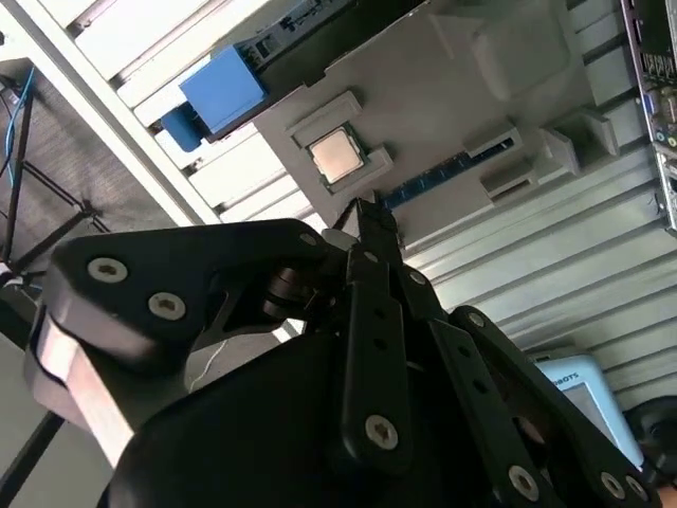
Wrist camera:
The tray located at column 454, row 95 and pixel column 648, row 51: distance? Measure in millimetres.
119

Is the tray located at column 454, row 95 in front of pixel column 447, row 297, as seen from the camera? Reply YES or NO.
YES

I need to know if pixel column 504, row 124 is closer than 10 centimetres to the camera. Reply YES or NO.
NO

